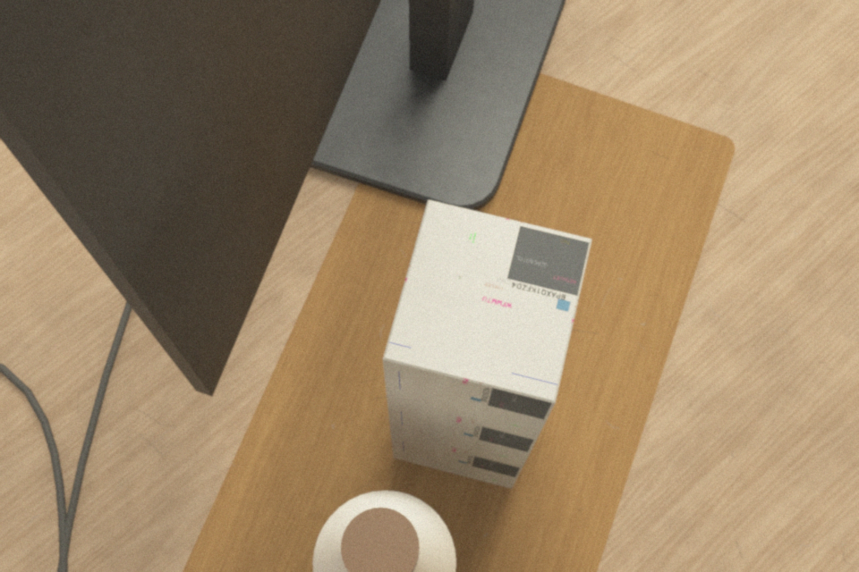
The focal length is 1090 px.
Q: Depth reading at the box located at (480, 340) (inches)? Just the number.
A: 17.1
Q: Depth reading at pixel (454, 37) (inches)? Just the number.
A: 26.5
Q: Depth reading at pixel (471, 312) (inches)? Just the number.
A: 17.3
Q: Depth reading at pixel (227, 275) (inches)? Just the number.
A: 18.1
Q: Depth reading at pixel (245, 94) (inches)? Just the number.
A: 16.0
